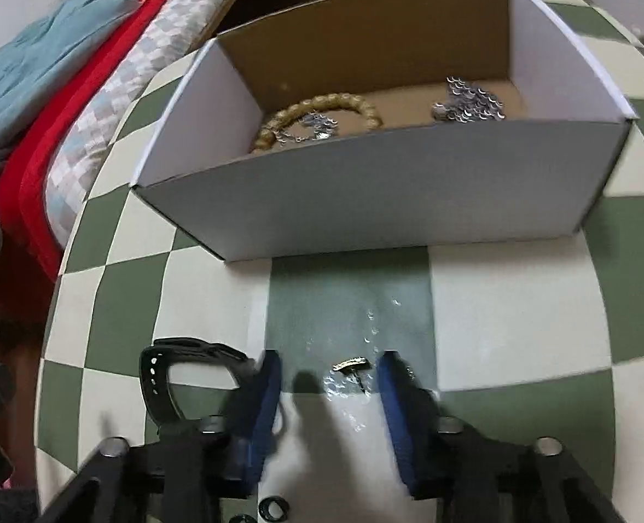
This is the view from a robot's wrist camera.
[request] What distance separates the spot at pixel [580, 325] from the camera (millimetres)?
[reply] 103 mm
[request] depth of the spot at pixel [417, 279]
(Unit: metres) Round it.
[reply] 0.14 m
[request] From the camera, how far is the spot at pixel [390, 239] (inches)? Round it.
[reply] 5 in
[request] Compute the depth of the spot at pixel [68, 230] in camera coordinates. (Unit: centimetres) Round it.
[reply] 32 cm
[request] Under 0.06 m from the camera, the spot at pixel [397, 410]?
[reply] No
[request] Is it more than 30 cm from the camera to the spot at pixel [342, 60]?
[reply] No
